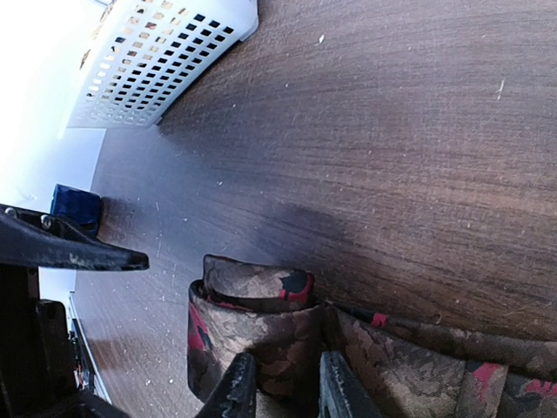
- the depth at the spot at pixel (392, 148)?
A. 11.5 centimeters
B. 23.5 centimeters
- A
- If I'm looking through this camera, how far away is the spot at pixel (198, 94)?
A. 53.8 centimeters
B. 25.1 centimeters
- B
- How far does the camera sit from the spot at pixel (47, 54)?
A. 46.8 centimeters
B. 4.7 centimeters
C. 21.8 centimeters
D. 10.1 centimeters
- A
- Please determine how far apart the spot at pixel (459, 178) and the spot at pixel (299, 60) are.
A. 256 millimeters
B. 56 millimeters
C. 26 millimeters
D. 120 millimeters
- D
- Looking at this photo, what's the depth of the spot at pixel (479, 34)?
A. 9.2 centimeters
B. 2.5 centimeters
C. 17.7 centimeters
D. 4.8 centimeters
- A
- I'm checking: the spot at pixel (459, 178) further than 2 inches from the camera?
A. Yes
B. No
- A
